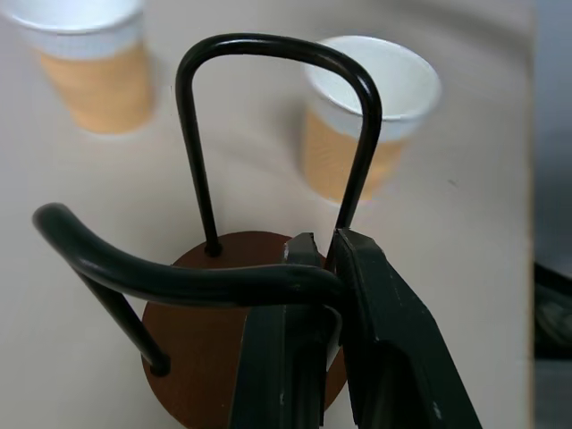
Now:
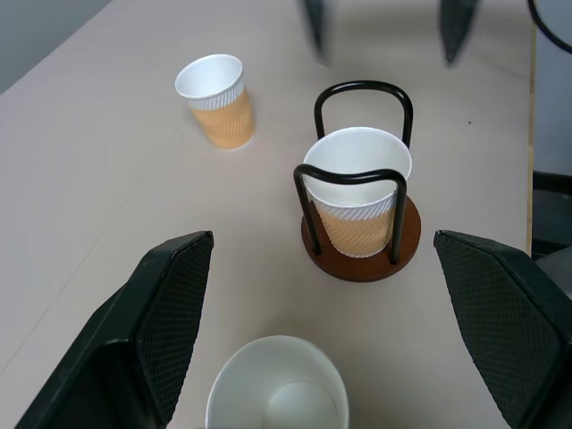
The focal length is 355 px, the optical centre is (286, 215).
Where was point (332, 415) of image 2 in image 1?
out of view
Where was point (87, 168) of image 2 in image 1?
out of view
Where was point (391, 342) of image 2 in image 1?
out of view
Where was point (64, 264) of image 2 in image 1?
out of view
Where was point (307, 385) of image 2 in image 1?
out of view
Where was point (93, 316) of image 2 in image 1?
on the gripper
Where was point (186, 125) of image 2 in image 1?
[45, 79]
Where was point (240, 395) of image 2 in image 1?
out of view
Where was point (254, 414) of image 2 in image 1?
out of view
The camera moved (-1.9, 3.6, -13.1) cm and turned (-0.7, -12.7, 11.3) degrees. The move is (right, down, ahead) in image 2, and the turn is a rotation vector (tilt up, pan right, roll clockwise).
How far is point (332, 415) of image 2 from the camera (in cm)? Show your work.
Match in image 1: out of view, so can't triangulate
Estimated depth ≈ 23.8 cm
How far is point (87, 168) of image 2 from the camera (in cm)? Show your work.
Match in image 1: out of view, so can't triangulate
Estimated depth ≈ 44.3 cm
